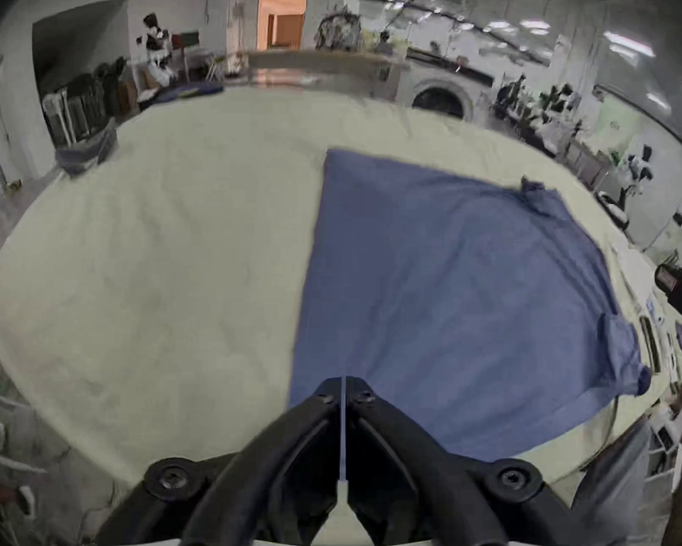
> Depth reading at the spot at [360, 218] in metres? Roughly is fine.
0.30 m
> Tell me how far into the scene the spot at [310, 245] sits, measured from the camera. Use metres. Roughly is fine.
0.27 m
> Check whether the spot at [292, 227] lies at a greater depth than the spot at [181, 144]. Yes or no?
no
> What's the depth to the spot at [313, 63] in metres? Roughly is fine.
0.95 m
> From this vantage point, how far off is the spot at [182, 118] in metres? Roughly is fine.
0.47 m
> Estimate the camera's range to the spot at [288, 324]. Use metres. Roughly is fine.
0.21 m
